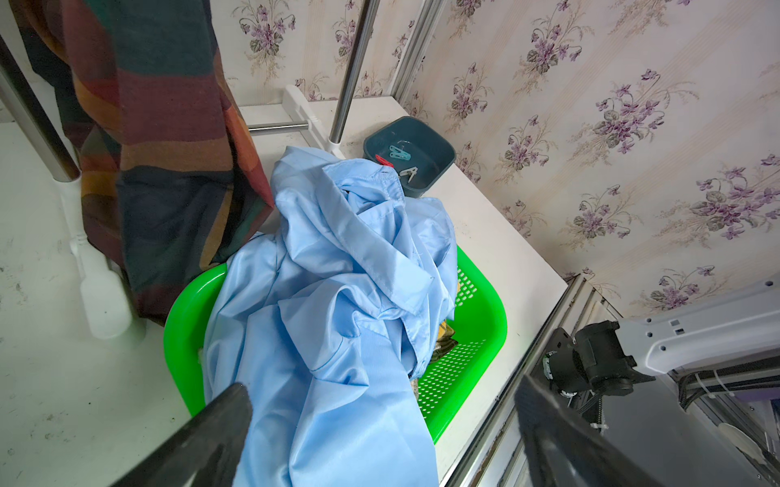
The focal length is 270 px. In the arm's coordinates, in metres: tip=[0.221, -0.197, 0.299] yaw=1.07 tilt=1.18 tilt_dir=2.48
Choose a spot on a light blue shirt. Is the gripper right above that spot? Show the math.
Light blue shirt: at (334, 301)
Spot straight below the gripper: (316, 437)
Gap right in the image ≈ -0.006 m, ignoring height (the point only appears right of the landing spot because of the viewpoint)
Gap up in the image ≈ 0.079 m
Image right, in the arm's axes = (cos(yaw), sin(yaw)) = (cos(1.07), sin(1.07)) = (0.480, 0.877)
Image up, in the arm's axes = (-sin(yaw), cos(yaw)) = (-0.877, 0.480)
Move = gap right · image right + gap up · image up = -0.006 · (0.480, 0.877) + 0.079 · (-0.877, 0.480) = (-0.072, 0.033) m
Goal = tip + move = (0.221, -0.197) + (-0.072, 0.033) = (0.149, -0.164) m
Length of the move = √((-0.072)² + 0.033²) = 0.079 m
Lined up (within 0.02 m)? 0.079 ≥ 0.02, so no
